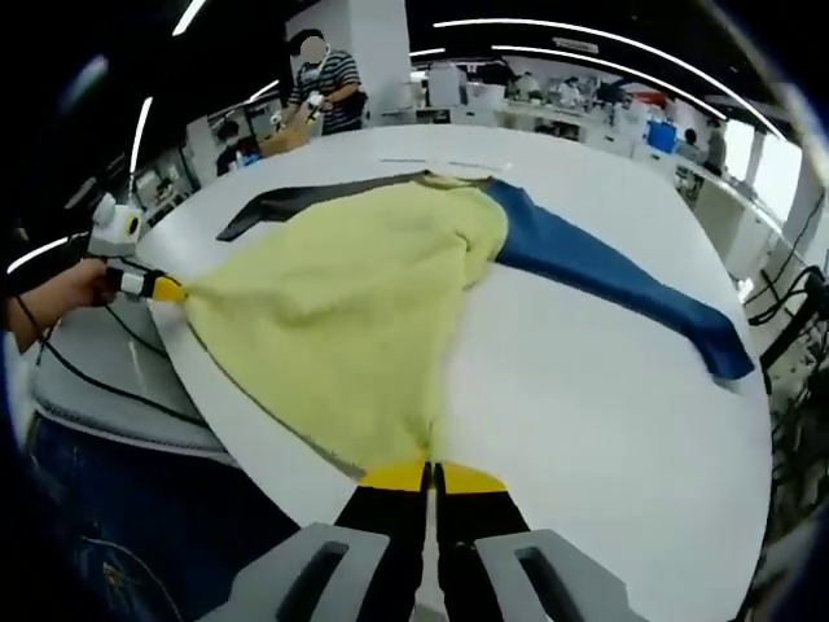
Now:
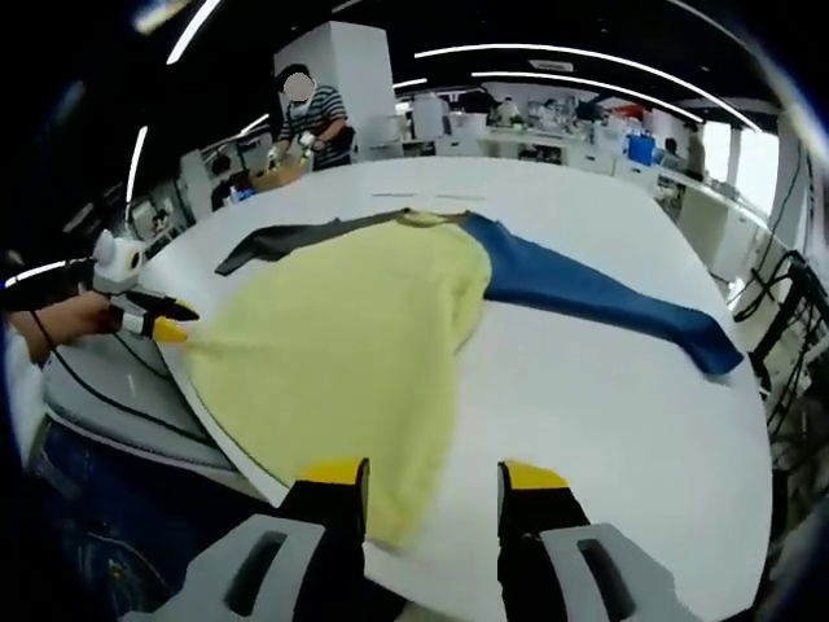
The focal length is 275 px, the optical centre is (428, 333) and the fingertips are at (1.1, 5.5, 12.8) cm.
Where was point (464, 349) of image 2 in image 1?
[470, 310]
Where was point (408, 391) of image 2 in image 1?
[413, 348]
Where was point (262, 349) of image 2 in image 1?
[267, 304]
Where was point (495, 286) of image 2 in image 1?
[512, 252]
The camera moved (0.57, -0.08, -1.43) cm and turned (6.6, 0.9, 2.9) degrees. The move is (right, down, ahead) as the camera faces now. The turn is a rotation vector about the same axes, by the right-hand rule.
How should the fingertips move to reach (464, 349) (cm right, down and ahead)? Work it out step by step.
Same point in image 1: (470, 310)
Lens distortion: small
Corrected for the turn = (470, 310) rotated by (-6.6, -0.9, -2.9) degrees = (465, 340)
Shift in y = 340 − 349 = -9 px, too small to triangulate
Depth ≈ 21.6 cm
Right of the camera = (x − centre x) × depth ÷ focal length = (464 − 428) × 21.6 ÷ 275 = 2.8 cm
Down from the camera = (y − centre y) × depth ÷ focal length = (349 − 333) × 21.6 ÷ 275 = 1.3 cm
From the fingertips = (right, down, depth) − fingertips = (2.8, 1.3, 21.6) − (1.1, 5.5, 12.8) = (1.7, -4.2, 8.8) cm
Between the fingers? no
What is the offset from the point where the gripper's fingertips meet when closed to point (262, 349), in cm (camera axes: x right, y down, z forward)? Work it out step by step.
Same point in image 1: (267, 304)
Lens distortion: too large to triangulate
Depth ≈ 24.7 cm
Right of the camera ≈ -17.2 cm
Down from the camera ≈ 1.6 cm
From the fingertips = (right, down, depth) − fingertips = (-17.2, 1.6, 24.7) − (1.1, 5.5, 12.8) = (-18.3, -3.9, 11.9) cm
Between the fingers? no
